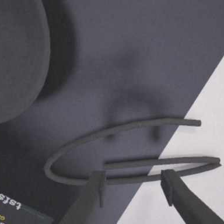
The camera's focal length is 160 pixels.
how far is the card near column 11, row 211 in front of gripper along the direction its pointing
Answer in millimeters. ~59 millimeters
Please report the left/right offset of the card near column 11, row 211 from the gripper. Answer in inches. 6.0 inches to the left
